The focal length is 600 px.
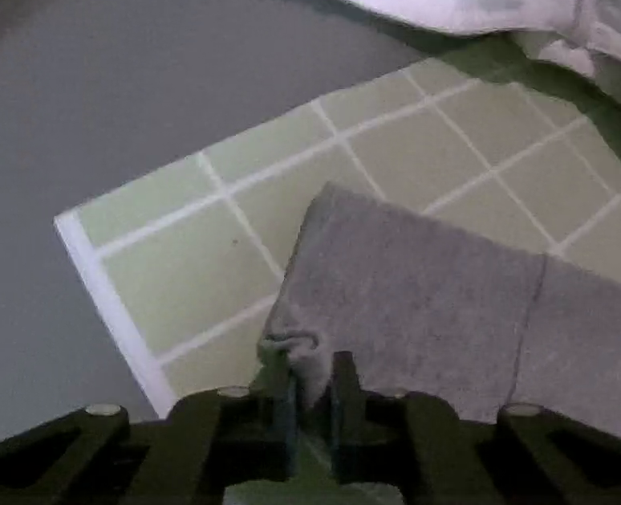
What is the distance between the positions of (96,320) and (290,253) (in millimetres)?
63

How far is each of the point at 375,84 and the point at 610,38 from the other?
0.354 feet

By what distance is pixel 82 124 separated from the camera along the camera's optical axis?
0.630ft

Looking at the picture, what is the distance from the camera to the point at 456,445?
0.083m

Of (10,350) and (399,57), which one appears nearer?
(10,350)

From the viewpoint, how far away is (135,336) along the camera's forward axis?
16.6 cm

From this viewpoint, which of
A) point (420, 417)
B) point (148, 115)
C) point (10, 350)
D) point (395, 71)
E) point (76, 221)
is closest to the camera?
point (420, 417)

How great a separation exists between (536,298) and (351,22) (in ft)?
0.444

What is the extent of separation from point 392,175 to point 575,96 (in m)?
0.113

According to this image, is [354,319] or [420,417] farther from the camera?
[354,319]

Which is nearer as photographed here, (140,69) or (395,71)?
(140,69)

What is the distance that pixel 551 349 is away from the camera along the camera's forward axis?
18.4cm

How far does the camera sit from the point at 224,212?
18.9cm

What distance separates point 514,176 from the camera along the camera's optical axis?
222mm

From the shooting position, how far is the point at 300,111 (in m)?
0.213

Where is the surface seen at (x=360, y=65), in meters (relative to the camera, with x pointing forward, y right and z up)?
(0.231, 0.020, 0.074)

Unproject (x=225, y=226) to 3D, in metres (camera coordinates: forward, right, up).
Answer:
(0.187, -0.027, 0.008)

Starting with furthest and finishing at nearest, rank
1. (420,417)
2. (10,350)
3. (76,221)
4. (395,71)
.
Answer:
(395,71) > (76,221) > (10,350) > (420,417)

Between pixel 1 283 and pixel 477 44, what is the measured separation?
0.216 m

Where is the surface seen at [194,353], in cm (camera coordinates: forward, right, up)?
(16.8, -3.3, -2.9)

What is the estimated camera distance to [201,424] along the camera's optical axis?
9.1 cm

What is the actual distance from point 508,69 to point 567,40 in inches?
1.22

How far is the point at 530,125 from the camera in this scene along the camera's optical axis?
23.7 cm
